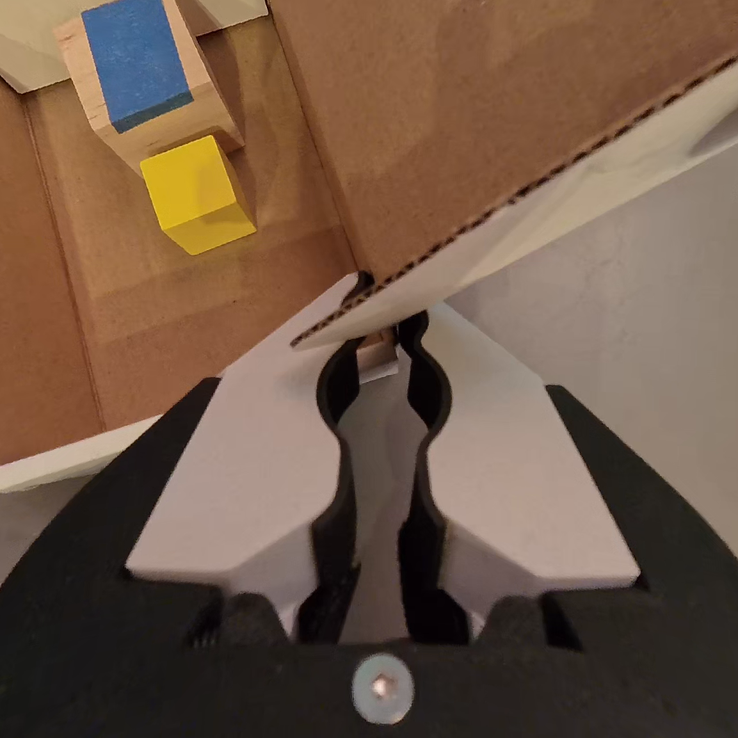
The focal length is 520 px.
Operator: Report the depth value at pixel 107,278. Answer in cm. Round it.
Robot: 19
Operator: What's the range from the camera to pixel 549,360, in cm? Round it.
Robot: 18
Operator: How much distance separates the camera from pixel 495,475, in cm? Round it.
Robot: 8
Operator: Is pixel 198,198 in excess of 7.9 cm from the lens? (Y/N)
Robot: Y
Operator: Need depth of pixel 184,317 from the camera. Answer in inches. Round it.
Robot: 7
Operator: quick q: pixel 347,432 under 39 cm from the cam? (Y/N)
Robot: Y
